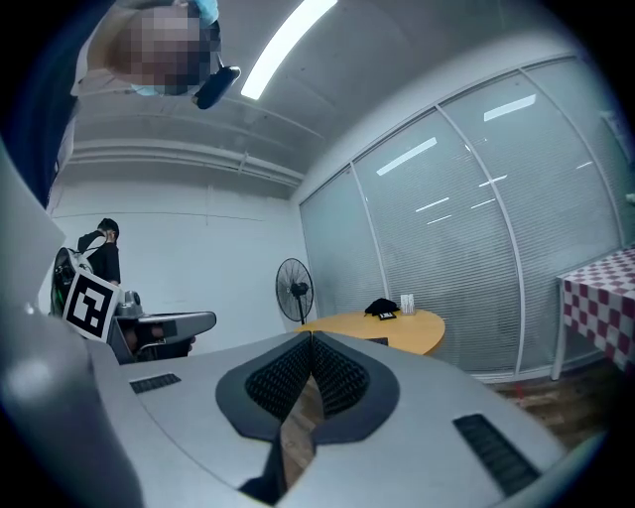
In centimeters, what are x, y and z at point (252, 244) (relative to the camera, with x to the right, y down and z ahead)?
(-88.0, -15.5, 193.5)

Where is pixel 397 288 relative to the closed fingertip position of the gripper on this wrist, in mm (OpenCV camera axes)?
(730, 239, 1143)

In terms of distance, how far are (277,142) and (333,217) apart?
1.558m

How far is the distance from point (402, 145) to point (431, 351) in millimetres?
1658

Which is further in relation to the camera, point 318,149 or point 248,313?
point 318,149

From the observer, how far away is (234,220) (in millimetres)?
1863

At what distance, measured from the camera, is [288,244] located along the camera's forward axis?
7.442 ft

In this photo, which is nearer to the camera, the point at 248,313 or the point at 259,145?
the point at 248,313

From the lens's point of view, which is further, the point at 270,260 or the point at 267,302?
the point at 270,260

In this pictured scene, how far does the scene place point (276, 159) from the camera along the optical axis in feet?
7.495

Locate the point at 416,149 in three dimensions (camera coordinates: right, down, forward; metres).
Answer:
(0.905, -0.979, 1.056)

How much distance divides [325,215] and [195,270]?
172.4cm

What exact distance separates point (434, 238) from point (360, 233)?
0.717m

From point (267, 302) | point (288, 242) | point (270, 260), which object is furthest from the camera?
point (288, 242)

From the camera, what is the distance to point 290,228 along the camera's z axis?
7.786ft

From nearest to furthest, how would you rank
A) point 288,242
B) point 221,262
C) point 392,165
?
point 392,165 < point 221,262 < point 288,242

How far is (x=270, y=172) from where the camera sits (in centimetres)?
196.3

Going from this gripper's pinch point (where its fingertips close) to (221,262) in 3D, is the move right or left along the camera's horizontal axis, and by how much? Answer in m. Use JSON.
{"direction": "left", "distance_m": 1.150}

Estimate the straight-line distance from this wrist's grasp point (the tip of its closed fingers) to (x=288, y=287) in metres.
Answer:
1.764

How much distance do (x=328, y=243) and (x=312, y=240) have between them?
0.334 m

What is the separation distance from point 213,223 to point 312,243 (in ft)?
4.442

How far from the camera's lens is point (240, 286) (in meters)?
1.699

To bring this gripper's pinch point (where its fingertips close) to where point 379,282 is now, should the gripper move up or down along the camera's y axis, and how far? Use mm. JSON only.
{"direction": "down", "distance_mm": 203}

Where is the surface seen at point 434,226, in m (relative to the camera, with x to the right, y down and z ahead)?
(0.934, -0.235, 1.016)

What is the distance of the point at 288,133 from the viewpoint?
2.110m

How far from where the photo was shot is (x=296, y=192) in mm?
2428

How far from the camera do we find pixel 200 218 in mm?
1596
